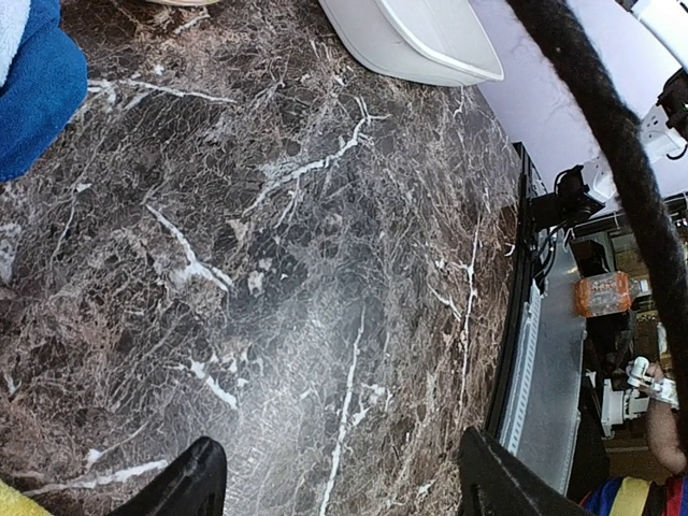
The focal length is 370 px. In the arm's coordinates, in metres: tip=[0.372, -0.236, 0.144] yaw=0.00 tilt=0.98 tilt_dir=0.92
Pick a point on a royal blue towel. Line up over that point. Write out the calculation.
Royal blue towel: pixel (44, 90)
Where the gripper would land: (189, 409)
Gap right in the image ≈ -0.112 m
Gap up in the image ≈ 0.145 m
Image right, in the arm's axes = (cos(yaw), sin(yaw)) = (cos(0.00), sin(0.00)) = (1.000, 0.000)
Image up, in the arm's axes = (-sin(yaw), cos(yaw)) = (0.000, 1.000)
Move = gap right * image right + gap up * image up = -0.112 * (1.000, 0.000) + 0.145 * (0.000, 1.000) = (-0.112, 0.145) m
Target = tip + move = (0.372, -0.236) + (-0.112, 0.145) = (0.260, -0.091) m
Length of the move = sqrt((-0.112)^2 + 0.145^2) = 0.183 m
Lined up to begin with (within 0.02 m)? 0.183 >= 0.02, so no
